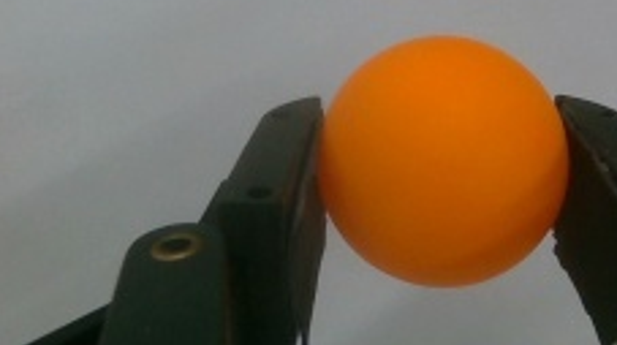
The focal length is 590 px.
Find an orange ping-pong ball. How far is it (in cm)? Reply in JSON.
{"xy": [441, 169], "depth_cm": 7.0}
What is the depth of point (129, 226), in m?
0.187
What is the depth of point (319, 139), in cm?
8.8
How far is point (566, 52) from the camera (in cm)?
25.8
